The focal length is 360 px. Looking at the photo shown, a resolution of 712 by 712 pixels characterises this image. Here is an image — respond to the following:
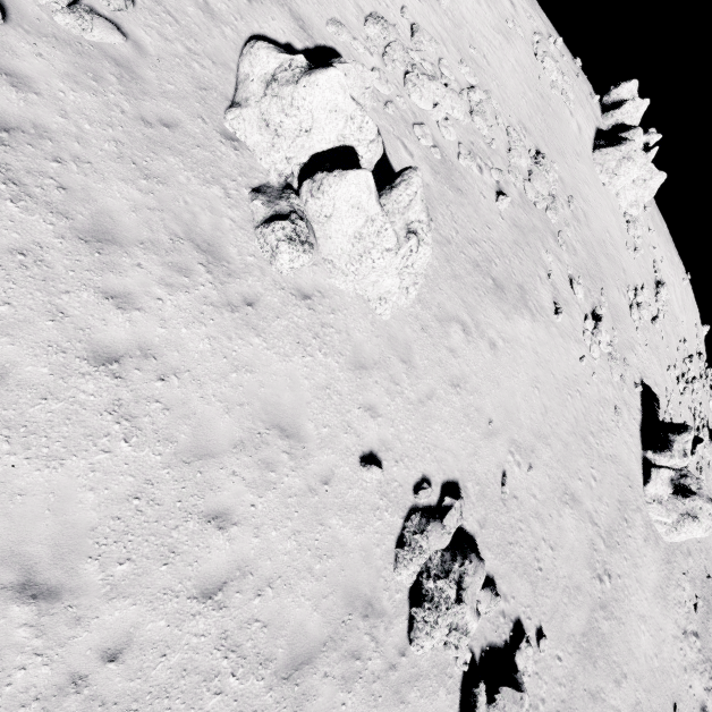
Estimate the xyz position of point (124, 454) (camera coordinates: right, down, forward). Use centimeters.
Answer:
(-365, 155, 570)

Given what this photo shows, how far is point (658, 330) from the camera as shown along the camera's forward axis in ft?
94.2

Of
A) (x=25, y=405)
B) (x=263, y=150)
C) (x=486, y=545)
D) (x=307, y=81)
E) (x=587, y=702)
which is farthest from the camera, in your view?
(x=587, y=702)

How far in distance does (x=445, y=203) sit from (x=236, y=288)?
31.5 ft

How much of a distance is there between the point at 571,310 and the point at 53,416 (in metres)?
21.0

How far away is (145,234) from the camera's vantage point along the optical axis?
6845 millimetres

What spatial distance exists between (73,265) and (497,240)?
48.5 feet

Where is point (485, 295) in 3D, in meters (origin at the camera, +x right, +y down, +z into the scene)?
(5.03, -2.34, 14.06)

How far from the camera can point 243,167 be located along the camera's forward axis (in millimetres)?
8657

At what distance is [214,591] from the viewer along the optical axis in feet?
19.7

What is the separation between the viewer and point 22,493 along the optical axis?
191 inches

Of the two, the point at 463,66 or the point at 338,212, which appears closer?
the point at 338,212

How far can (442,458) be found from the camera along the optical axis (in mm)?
10448

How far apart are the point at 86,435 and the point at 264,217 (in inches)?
219

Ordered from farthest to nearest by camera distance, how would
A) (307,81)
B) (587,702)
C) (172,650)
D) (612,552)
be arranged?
(612,552) → (587,702) → (307,81) → (172,650)

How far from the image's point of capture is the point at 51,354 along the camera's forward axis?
5470 mm

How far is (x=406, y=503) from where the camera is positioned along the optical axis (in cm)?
920

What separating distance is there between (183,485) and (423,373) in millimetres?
6991

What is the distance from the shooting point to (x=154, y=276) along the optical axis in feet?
22.1

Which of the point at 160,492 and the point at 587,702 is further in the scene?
the point at 587,702

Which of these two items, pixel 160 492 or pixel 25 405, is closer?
pixel 25 405

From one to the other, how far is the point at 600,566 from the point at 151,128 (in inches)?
825

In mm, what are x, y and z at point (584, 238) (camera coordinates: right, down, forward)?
(13806, -7073, 21971)
